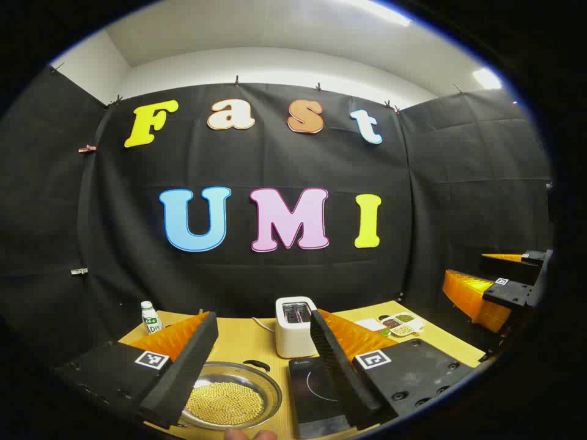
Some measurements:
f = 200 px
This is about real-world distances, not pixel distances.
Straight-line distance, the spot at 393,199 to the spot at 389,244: 0.275 m.
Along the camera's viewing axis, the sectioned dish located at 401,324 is 0.549 m out.
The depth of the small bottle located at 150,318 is 0.420 m.
